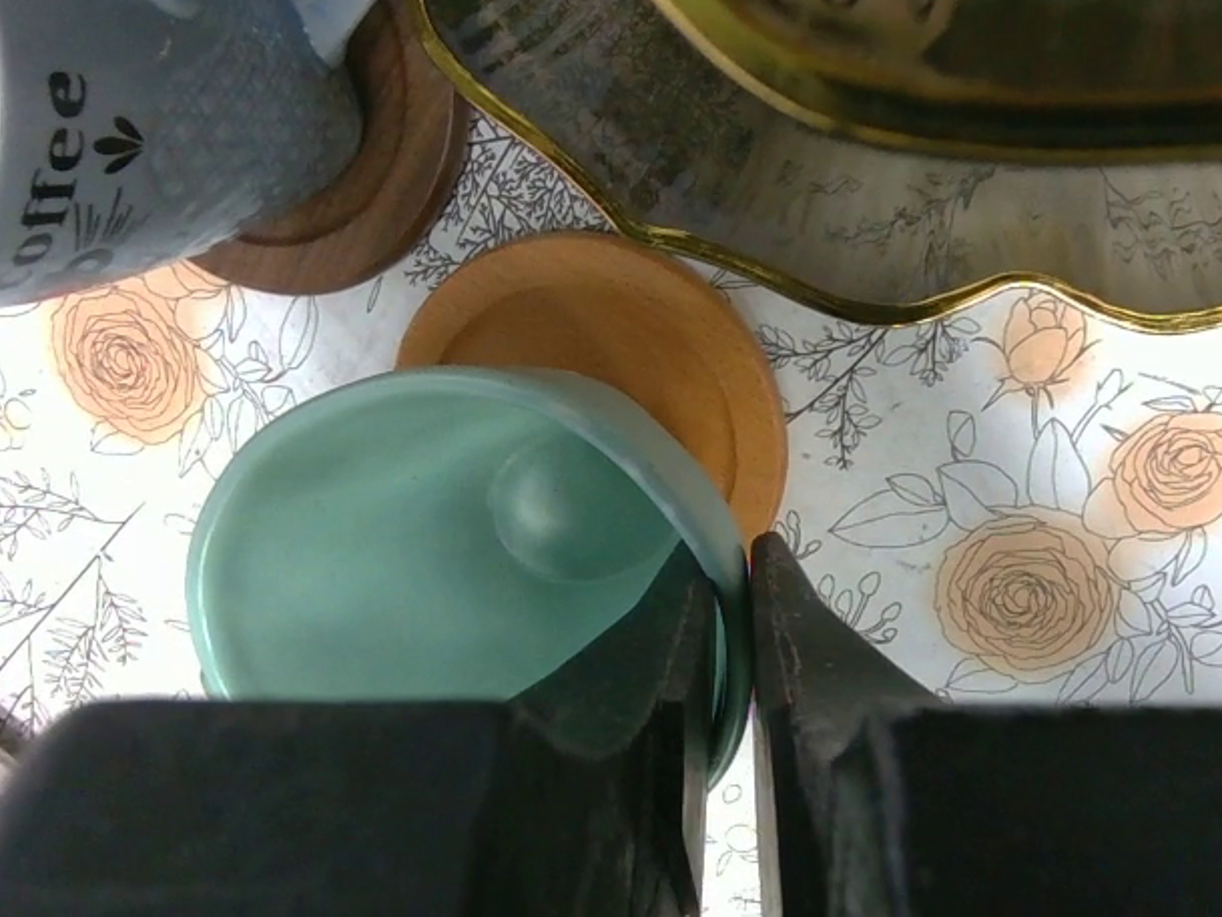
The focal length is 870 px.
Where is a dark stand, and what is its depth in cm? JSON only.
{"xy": [1004, 205], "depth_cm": 14.2}
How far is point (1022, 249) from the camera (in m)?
0.139
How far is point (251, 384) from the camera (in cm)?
20.6
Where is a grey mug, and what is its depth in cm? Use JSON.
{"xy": [51, 125], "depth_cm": 9.9}
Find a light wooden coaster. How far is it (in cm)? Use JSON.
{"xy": [653, 336], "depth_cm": 18.1}
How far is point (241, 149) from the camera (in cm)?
13.5
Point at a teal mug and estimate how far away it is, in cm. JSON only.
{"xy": [420, 546], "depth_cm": 16.1}
